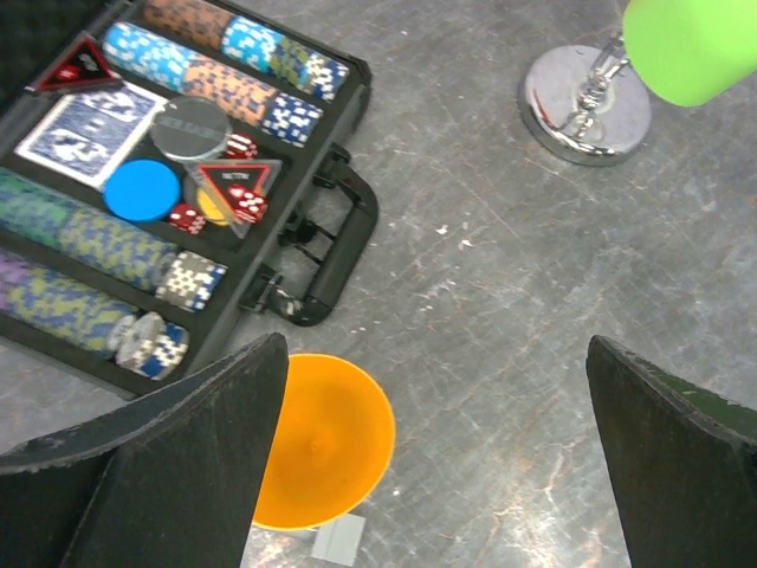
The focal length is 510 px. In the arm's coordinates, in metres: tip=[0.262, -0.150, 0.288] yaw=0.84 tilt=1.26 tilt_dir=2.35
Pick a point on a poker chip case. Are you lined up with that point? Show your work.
Poker chip case: pixel (118, 298)
Spot straight below the gripper: (379, 437)
Error right in the picture ≈ -0.186 m
Error up in the picture ≈ 0.085 m
Picture right, in the arm's axes = (cos(yaw), sin(yaw)) = (cos(0.84), sin(0.84)) = (0.667, 0.745)
Picture up, in the arm's axes = (-sin(yaw), cos(yaw)) = (-0.745, 0.667)
Move = error right × picture right + error up × picture up = -0.186 × (0.667, 0.745) + 0.085 × (-0.745, 0.667) = (-0.187, -0.082) m
Goal = tip + move = (0.262, -0.150) + (-0.187, -0.082) = (0.075, -0.232) m
Distance to move = √((-0.187)² + (-0.082)²) = 0.204 m
Lined up (within 0.02 m)? 0.204 ≥ 0.02, so no
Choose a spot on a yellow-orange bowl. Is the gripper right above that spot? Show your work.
Yellow-orange bowl: pixel (335, 438)
Spot straight below the gripper: (379, 437)
Error right in the picture ≈ -0.031 m
Error up in the picture ≈ -0.012 m
Picture right, in the arm's axes = (cos(yaw), sin(yaw)) = (cos(0.84), sin(0.84)) = (0.667, 0.745)
Picture up, in the arm's axes = (-sin(yaw), cos(yaw)) = (-0.745, 0.667)
Move = error right × picture right + error up × picture up = -0.031 × (0.667, 0.745) + (-0.012) × (-0.745, 0.667) = (-0.012, -0.031) m
Goal = tip + move = (0.262, -0.150) + (-0.012, -0.031) = (0.250, -0.181) m
Distance to move = √((-0.012)² + (-0.031)²) = 0.033 m
Lined up (within 0.02 m)? 0.033 ≥ 0.02, so no
